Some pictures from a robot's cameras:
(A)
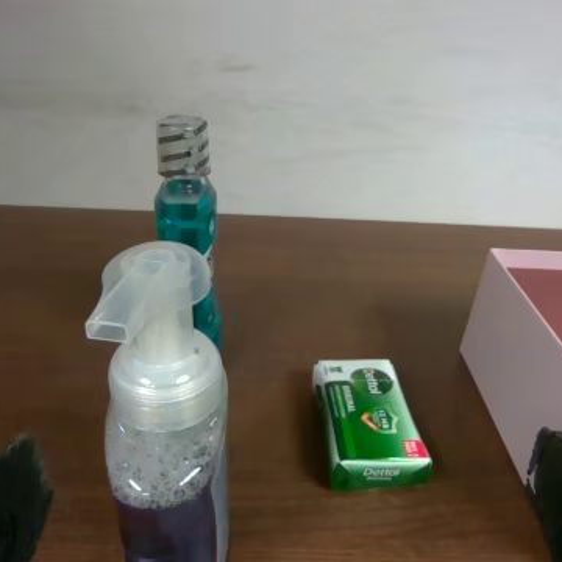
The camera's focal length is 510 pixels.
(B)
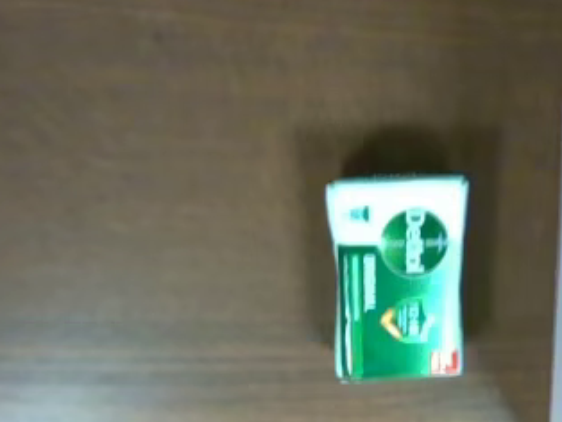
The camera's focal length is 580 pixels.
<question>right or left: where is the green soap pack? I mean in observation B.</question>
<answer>Right</answer>
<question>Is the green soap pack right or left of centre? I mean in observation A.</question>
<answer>Right</answer>
